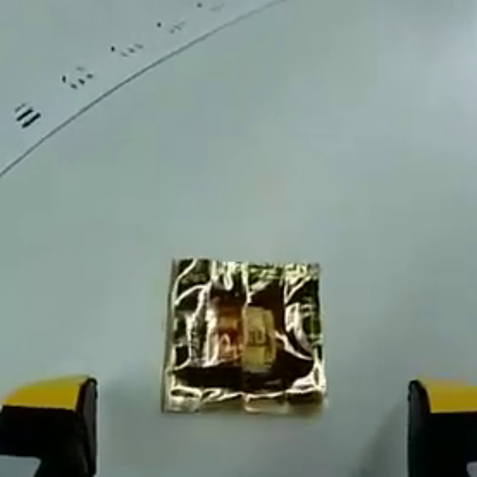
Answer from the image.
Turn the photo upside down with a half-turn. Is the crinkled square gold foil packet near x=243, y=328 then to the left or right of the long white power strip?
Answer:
left
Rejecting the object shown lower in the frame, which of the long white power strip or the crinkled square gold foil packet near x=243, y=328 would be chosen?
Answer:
the long white power strip
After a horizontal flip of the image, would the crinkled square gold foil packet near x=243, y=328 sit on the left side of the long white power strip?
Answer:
yes
